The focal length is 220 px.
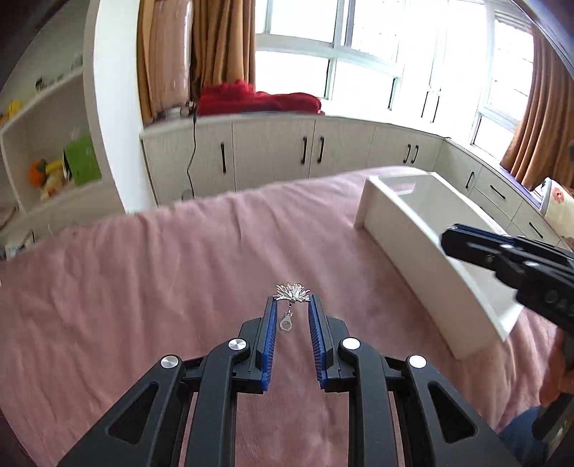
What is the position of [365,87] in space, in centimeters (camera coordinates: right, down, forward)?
(61.9, -129.8, 135.7)

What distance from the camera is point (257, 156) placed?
864 mm

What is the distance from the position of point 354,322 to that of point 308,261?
110mm

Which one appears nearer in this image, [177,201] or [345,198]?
[345,198]

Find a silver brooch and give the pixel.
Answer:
[292,293]

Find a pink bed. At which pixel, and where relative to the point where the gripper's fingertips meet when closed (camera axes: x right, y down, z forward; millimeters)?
(143, 287), offset (-215, 24, 139)

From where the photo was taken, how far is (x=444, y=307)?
23.4 centimetres

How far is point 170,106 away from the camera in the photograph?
28.49 inches

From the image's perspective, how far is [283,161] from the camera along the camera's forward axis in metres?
0.923

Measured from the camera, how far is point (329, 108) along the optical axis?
1015 mm

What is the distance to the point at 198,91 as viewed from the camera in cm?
84.0

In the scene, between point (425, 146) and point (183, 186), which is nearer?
point (183, 186)

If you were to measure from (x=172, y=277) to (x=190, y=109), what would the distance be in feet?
2.728

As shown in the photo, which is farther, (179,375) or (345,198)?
(345,198)

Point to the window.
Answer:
[377, 47]

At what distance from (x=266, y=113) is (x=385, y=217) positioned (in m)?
0.709

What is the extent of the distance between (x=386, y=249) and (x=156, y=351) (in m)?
0.367

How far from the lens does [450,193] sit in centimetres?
32.5

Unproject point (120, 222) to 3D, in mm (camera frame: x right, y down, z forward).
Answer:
(-356, -55, 363)

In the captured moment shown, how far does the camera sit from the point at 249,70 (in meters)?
0.936
